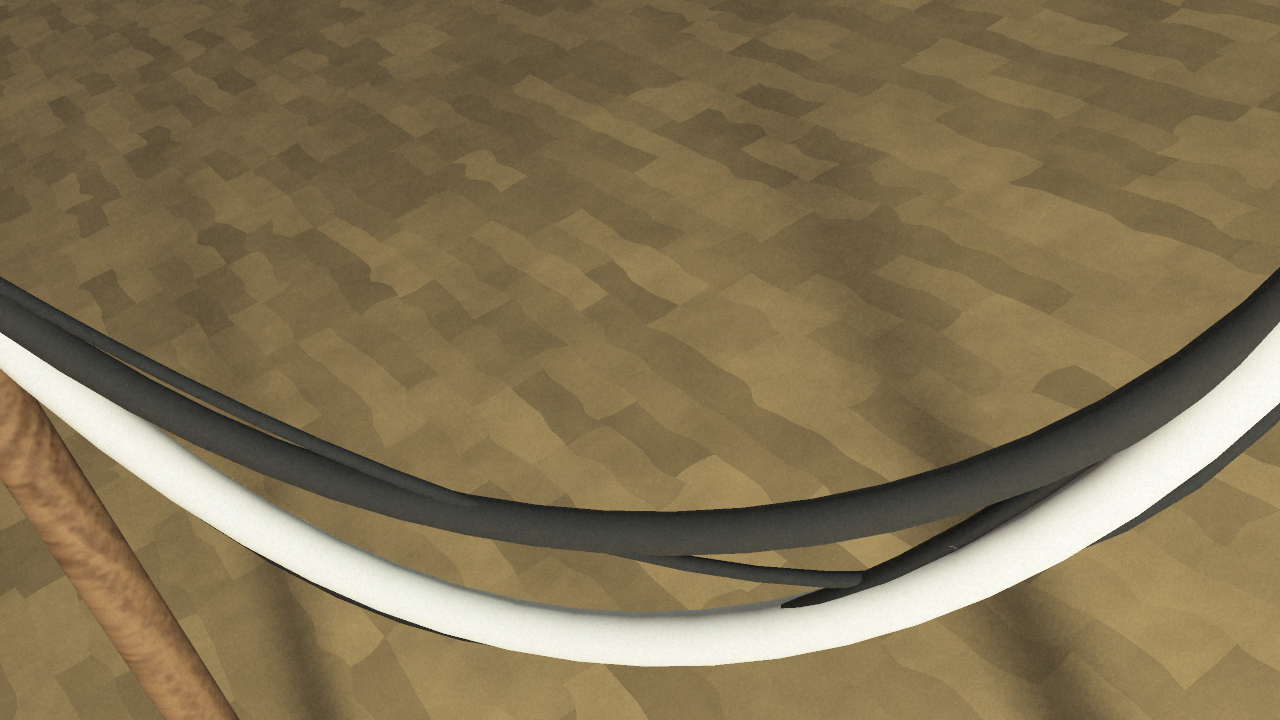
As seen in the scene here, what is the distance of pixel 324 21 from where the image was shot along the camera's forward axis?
1.484m

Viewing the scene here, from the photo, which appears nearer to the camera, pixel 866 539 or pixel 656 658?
pixel 656 658

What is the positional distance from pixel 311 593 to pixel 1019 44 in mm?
653

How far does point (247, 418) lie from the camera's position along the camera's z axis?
0.311 meters

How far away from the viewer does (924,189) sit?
2.975 feet

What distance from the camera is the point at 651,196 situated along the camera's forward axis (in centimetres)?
99.2

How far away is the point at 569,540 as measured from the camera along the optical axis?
0.961ft

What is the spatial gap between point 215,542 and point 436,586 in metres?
0.504

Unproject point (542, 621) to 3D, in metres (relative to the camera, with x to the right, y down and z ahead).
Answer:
(-0.022, 0.060, 0.318)

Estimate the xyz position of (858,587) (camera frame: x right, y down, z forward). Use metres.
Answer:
(0.043, 0.045, 0.273)

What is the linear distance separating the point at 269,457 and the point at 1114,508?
18.3cm

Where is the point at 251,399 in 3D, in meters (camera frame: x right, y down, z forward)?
(-0.252, 0.026, 0.907)

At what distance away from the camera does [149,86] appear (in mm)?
1457

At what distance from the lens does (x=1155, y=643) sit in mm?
575

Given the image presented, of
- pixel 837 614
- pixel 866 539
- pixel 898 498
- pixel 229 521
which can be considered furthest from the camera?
pixel 866 539

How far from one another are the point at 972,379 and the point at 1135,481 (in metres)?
0.522

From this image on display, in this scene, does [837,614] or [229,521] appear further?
[229,521]

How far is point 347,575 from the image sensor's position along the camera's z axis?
33.2cm

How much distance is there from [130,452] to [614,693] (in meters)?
0.341

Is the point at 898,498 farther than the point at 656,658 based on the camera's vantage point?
No

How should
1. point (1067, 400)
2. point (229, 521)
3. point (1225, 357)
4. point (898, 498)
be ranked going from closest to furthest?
point (1225, 357) → point (898, 498) → point (229, 521) → point (1067, 400)

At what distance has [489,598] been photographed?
1.071ft

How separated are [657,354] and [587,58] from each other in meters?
0.473
